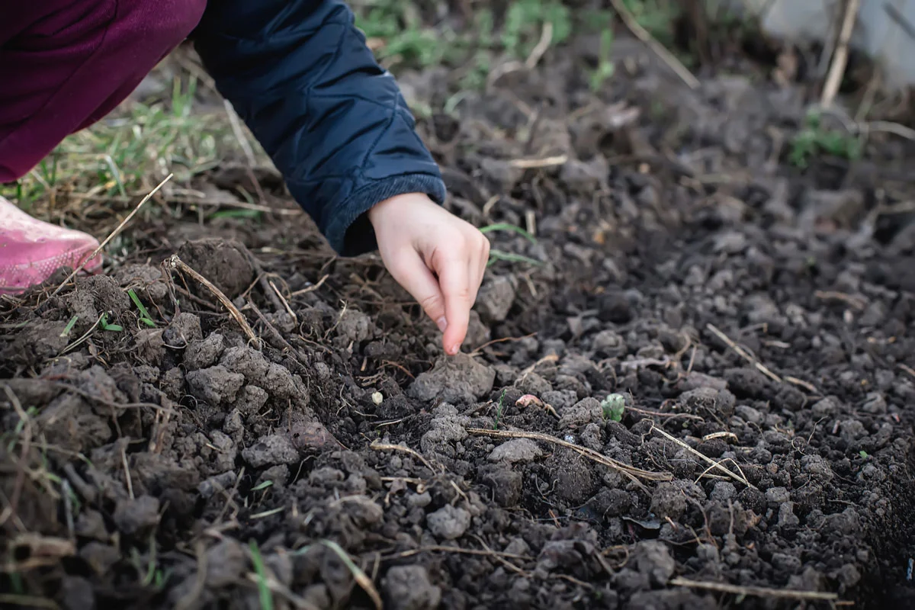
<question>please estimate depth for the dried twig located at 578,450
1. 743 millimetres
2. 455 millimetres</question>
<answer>1. 743 millimetres</answer>
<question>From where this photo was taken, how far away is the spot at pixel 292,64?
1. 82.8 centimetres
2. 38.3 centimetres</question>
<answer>1. 82.8 centimetres</answer>
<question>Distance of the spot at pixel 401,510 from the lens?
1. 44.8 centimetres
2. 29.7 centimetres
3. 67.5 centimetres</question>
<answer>3. 67.5 centimetres</answer>
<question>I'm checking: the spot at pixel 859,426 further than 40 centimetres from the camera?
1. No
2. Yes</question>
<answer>2. Yes</answer>
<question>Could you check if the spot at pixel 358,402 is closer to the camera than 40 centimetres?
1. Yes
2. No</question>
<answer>2. No</answer>
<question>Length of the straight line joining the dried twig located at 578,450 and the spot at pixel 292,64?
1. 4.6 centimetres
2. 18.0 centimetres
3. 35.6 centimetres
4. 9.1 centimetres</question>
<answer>3. 35.6 centimetres</answer>
